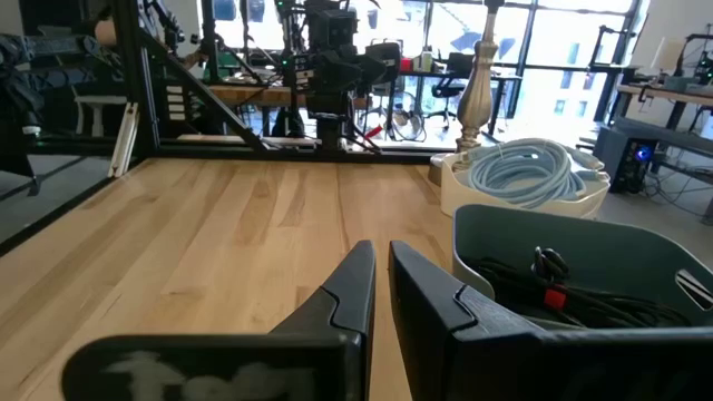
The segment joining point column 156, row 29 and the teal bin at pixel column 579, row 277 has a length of 80.7 centimetres.
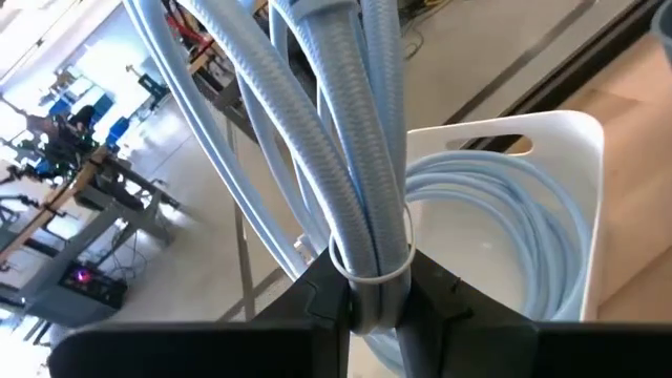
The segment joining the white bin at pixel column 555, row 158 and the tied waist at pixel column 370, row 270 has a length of 18.4 centimetres.
